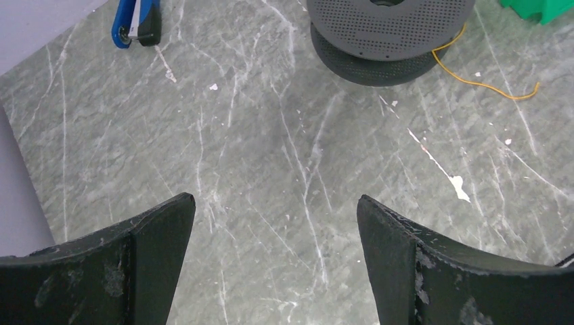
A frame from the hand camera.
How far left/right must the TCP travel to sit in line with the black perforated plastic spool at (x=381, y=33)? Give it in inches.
4.5 in right.
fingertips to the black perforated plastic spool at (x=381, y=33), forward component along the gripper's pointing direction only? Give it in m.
0.253 m.
